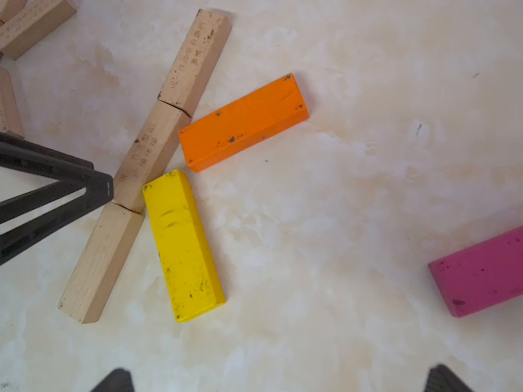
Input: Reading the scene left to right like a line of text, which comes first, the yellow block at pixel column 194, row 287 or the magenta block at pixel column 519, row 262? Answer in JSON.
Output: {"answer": "the yellow block"}
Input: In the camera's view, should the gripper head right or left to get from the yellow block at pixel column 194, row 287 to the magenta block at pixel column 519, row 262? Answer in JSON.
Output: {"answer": "right"}
